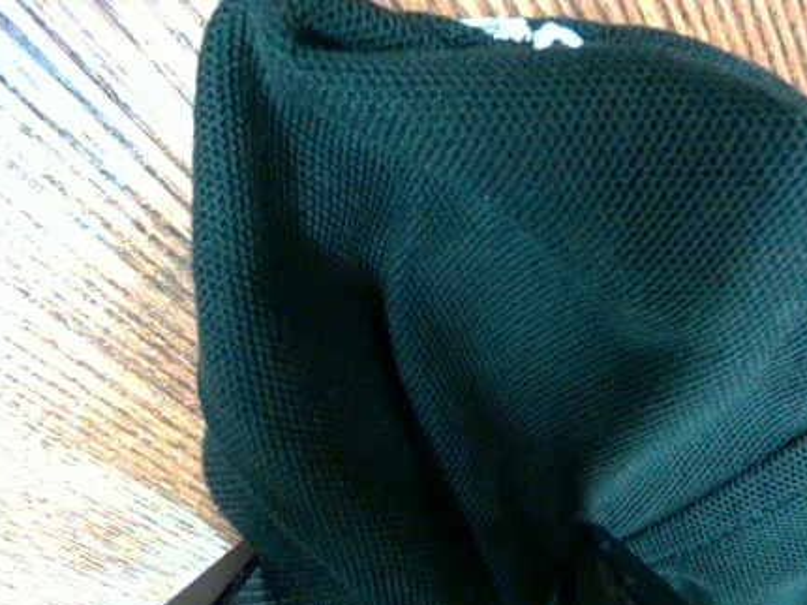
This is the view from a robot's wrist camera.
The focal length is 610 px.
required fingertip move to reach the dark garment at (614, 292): Right: 2.3 centimeters, then up: 4.4 centimeters, then back: 0.0 centimeters
